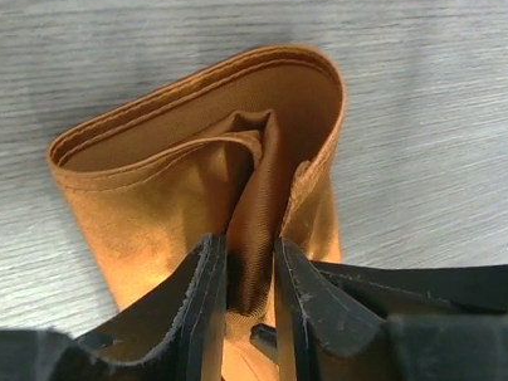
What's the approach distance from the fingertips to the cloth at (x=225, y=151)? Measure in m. 0.028m.
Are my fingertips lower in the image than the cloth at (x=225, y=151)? Yes.
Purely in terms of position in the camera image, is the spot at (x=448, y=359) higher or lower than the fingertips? Lower.
